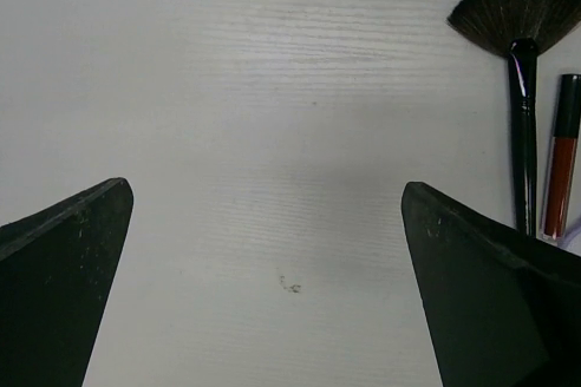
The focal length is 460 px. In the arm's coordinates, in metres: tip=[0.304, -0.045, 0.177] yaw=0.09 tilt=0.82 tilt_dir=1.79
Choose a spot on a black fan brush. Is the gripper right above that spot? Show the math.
Black fan brush: pixel (515, 17)
Going straight down, the gripper lands at: (308, 146)
Error right in the image ≈ 0.126 m
Error up in the image ≈ 0.081 m
Image right, in the arm's axes = (cos(yaw), sin(yaw)) = (cos(0.09), sin(0.09)) = (0.996, 0.090)
Image up, in the arm's axes = (-sin(yaw), cos(yaw)) = (-0.090, 0.996)
Move = error right × image right + error up × image up = 0.126 × (0.996, 0.090) + 0.081 × (-0.090, 0.996) = (0.118, 0.092) m
Goal = tip + move = (0.304, -0.045) + (0.118, 0.092) = (0.422, 0.047) m
Length of the move = √(0.118² + 0.092²) = 0.150 m
Lined up (within 0.02 m)? 0.150 ≥ 0.02, so no
